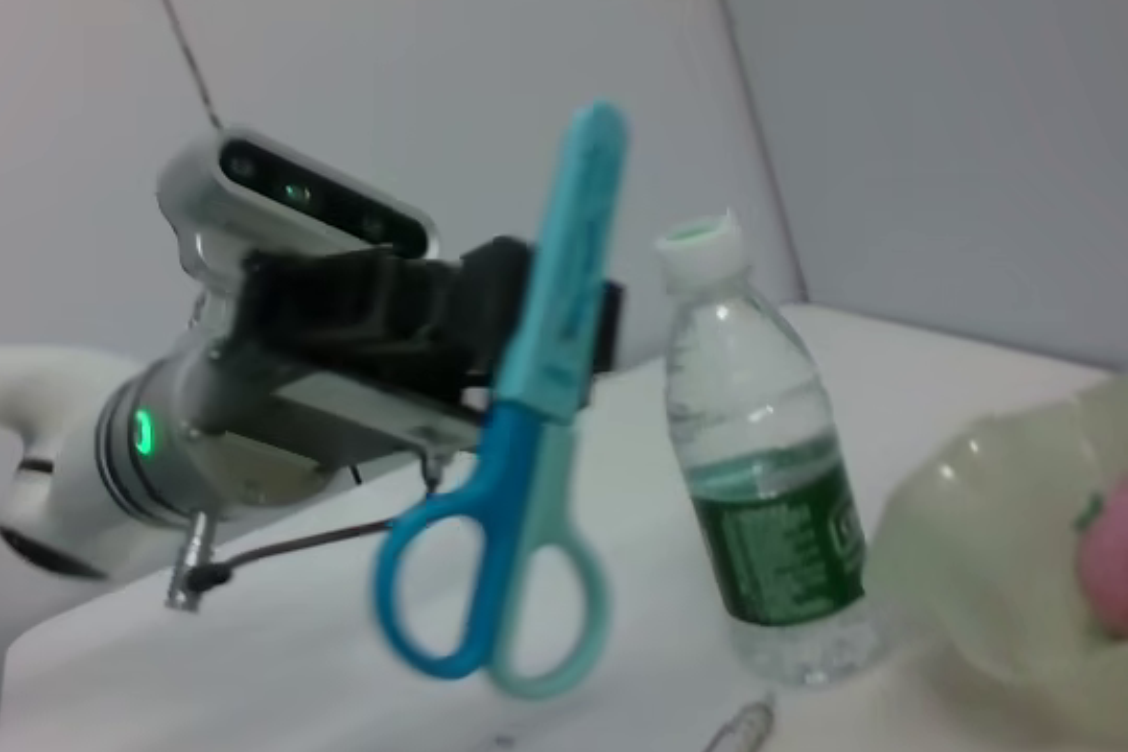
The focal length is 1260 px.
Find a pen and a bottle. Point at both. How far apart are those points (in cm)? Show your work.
Pen: at (740, 738), depth ≈ 45.6 cm
Bottle: at (748, 404), depth ≈ 45.8 cm
Difference across the image ≈ 12.0 cm
Depth difference = 45.8 - 45.6 = 0.2 cm
Distance = √(difference across the image² + depth difference²) = √(12.0² + 0.2²) = 12.0 cm
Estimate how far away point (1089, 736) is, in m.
0.407
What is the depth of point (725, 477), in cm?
46.4
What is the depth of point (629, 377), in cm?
90.0
